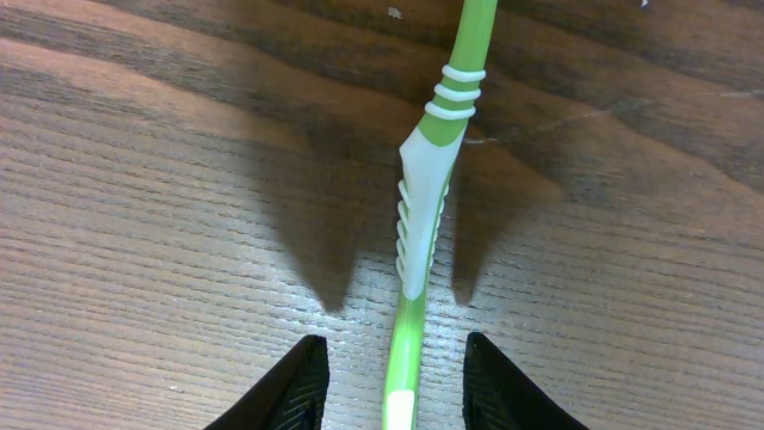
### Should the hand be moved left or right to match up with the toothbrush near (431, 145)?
right

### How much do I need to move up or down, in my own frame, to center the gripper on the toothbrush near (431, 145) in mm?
up by 51

